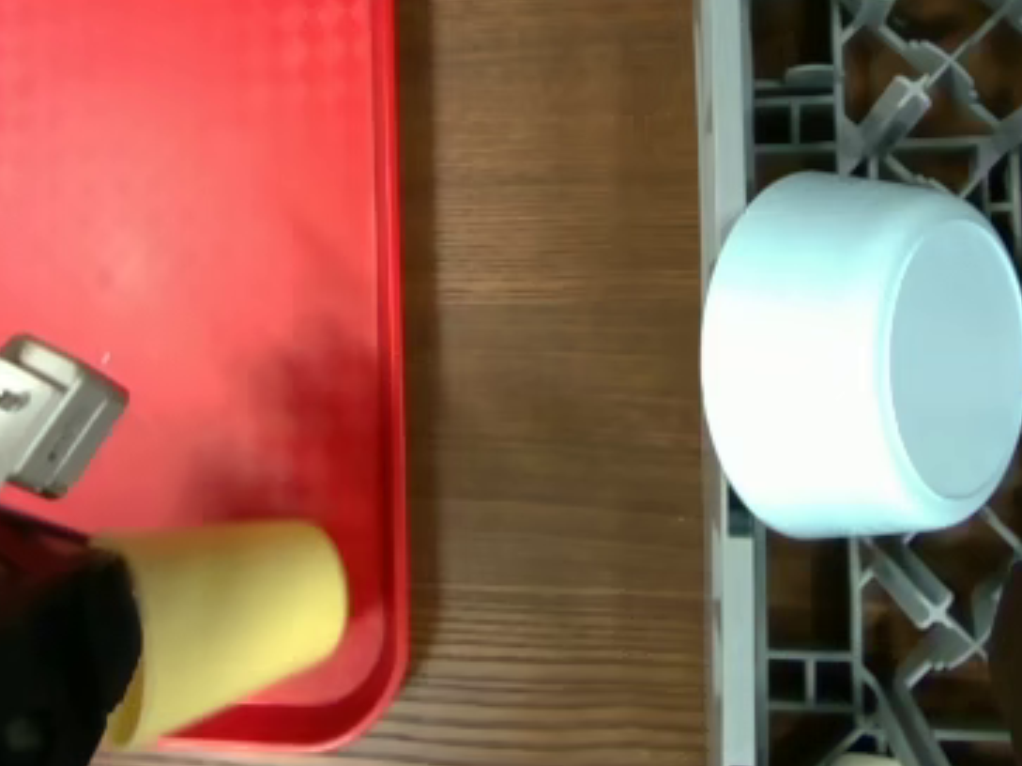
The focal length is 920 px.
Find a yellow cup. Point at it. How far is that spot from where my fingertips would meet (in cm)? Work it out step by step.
Where the fingertips would meet: pixel (552, 601), depth: about 9.5 cm
Yellow cup: pixel (240, 589), depth: about 31.9 cm
Ahead = object depth - fingertip depth = 31.9 - 9.5 = 22.4 cm
Right of the fingertips: about -11.0 cm
Down from the fingertips: about 7.9 cm
Distance = sqrt(ahead^2 + right^2 + down^2) = sqrt(22.4^2 + (-11.0)^2 + 7.9^2) = 26.2 cm
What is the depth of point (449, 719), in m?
0.38
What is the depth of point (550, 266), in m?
0.39
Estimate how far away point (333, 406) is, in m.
0.40
